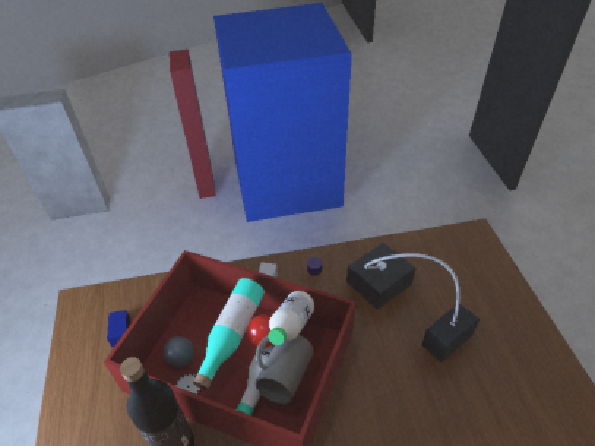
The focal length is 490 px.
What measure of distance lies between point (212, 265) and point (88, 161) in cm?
139.2

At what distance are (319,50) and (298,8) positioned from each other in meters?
0.384

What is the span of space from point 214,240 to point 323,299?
4.298ft

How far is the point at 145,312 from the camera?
99.0cm

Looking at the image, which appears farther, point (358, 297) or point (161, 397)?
point (358, 297)

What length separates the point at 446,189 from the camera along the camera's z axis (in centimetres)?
244.5

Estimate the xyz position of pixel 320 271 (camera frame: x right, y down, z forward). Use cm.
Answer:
(5.6, 11.8, 119.2)

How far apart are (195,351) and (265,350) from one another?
17.2 cm

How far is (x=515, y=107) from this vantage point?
2.277 meters

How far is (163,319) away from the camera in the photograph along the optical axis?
3.497 feet

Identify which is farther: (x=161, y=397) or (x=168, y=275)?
(x=168, y=275)

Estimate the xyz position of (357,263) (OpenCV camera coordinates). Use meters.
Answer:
(0.137, 0.095, 1.131)

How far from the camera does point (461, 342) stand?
1.030 metres

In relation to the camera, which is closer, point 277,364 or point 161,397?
point 161,397

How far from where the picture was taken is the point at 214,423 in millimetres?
907

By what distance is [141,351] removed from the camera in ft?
3.314

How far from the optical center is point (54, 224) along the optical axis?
7.703 ft
